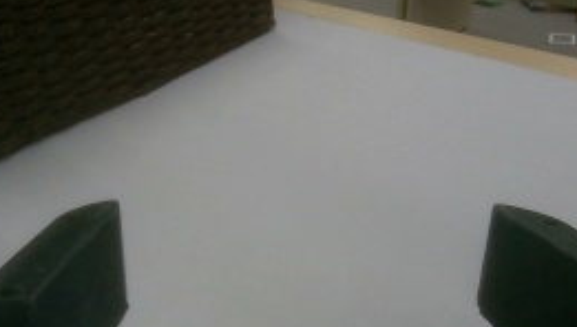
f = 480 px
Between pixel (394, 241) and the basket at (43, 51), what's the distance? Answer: 28.1 cm
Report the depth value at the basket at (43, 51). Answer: 34.7 cm
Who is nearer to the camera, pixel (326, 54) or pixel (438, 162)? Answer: pixel (438, 162)
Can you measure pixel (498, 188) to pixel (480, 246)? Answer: 5.5 cm
